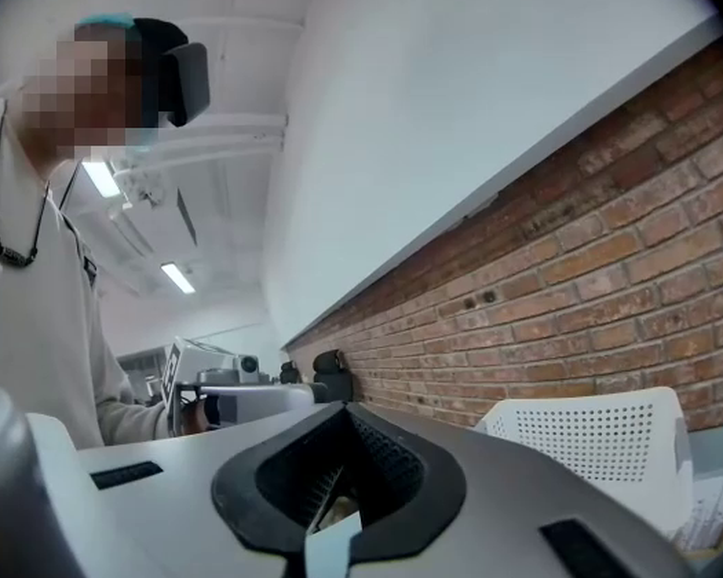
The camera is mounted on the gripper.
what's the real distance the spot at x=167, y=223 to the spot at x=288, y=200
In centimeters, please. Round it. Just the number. 137
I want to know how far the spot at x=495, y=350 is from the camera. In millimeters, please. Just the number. 545
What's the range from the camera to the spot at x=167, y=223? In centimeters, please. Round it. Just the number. 155
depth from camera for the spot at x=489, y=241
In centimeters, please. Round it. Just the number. 52
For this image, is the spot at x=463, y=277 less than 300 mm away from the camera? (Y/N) N
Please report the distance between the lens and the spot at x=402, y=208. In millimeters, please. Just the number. 578
